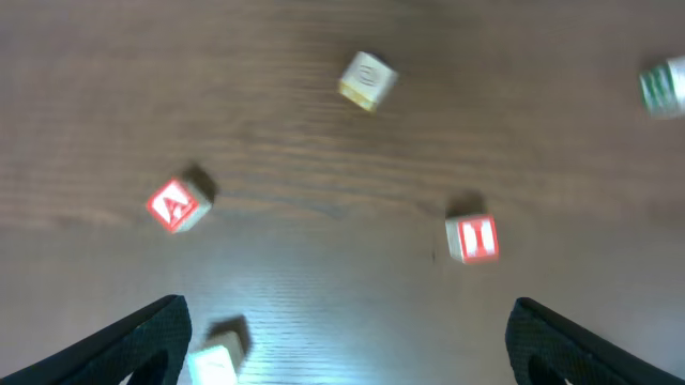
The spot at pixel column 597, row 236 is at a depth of 30.8 cm.
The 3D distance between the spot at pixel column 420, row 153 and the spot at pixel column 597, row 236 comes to 17.7 cm.
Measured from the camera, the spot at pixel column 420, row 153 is 30.4 cm away.
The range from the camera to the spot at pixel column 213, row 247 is 29.2 cm.
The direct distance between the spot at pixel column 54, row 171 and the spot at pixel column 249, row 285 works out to 19.0 cm.
